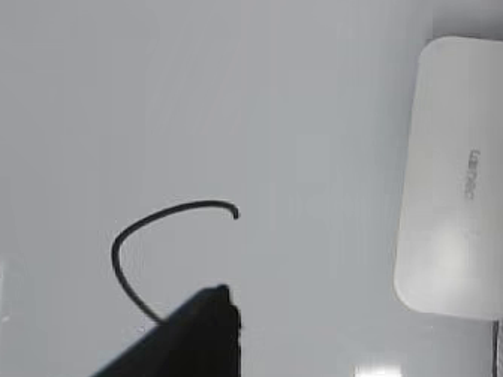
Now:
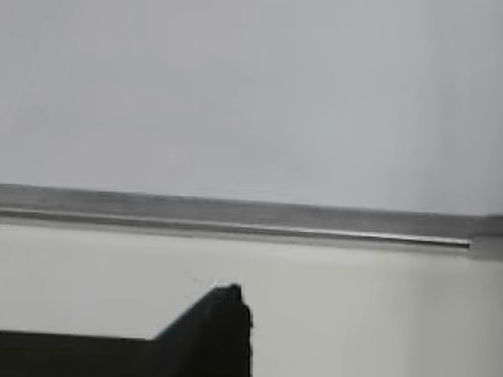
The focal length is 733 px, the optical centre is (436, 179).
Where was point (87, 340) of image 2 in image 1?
out of view
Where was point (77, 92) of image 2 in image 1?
out of view
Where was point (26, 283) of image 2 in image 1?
out of view
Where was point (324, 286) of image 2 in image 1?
out of view
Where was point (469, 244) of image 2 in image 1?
out of view
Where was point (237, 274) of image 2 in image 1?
out of view
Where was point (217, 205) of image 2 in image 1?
out of view
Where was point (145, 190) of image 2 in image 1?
out of view
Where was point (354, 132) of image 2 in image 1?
out of view
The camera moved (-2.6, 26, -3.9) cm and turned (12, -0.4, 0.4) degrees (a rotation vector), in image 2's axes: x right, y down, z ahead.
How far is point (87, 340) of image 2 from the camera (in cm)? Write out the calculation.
Match in image 1: out of view, so can't triangulate
Depth ≈ 33.7 cm
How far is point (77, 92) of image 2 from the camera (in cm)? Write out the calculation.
Match in image 1: out of view, so can't triangulate
Depth ≈ 36.8 cm
